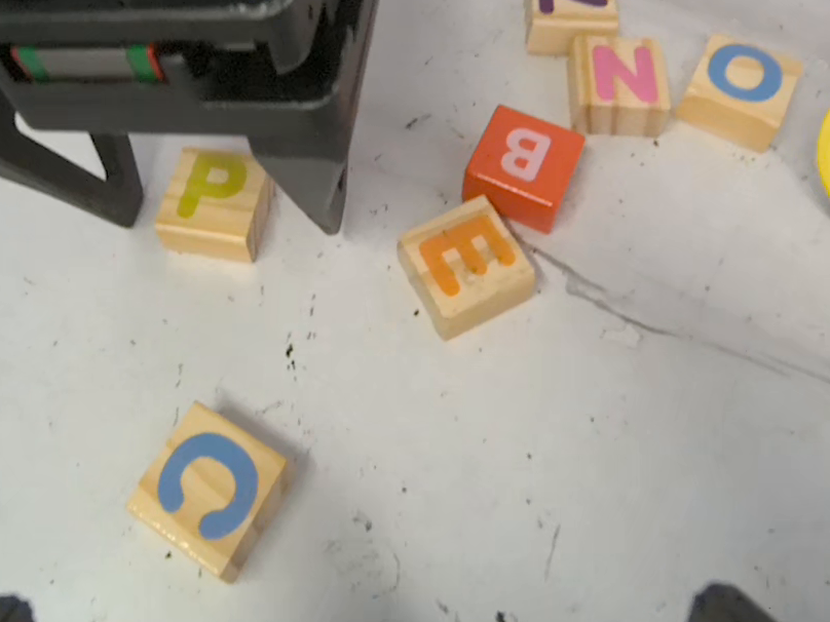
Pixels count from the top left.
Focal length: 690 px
> Is the gripper opening of 1.6 centimetres wide enough to fit around the block @ x=216, y=482? Answer yes or no.
No.
> Does the block @ x=216, y=482 need moving right or left to be centred horizontally in the frame?
Right.
